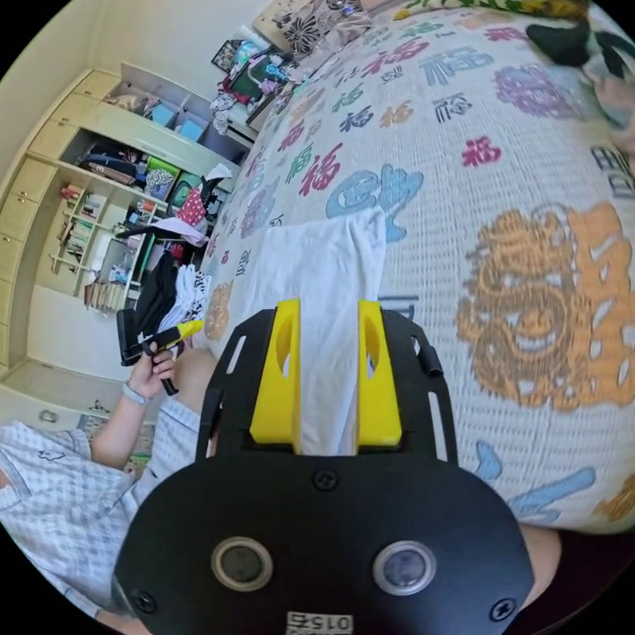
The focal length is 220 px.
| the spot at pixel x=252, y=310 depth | 16 in |
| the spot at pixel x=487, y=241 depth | 6 in |
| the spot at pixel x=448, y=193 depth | 7 in |
